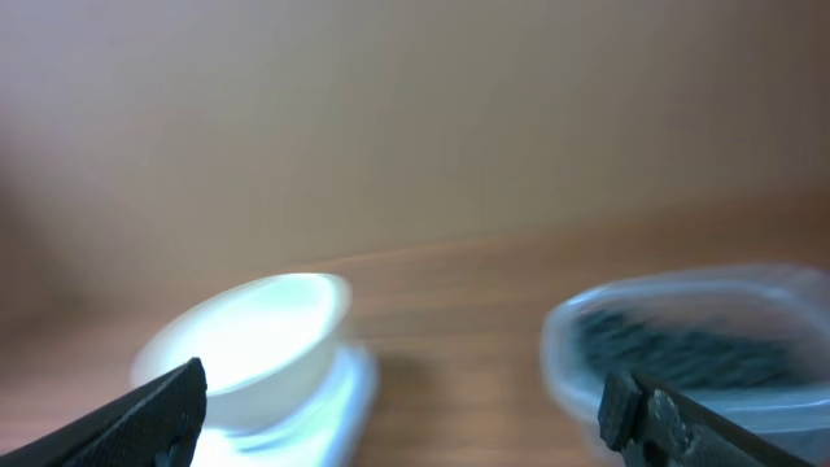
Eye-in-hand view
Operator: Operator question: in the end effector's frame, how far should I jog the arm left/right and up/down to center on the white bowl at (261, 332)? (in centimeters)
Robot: Left by 15.6 cm, down by 20.1 cm.
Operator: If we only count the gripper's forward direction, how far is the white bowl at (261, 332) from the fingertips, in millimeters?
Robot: 277 mm.
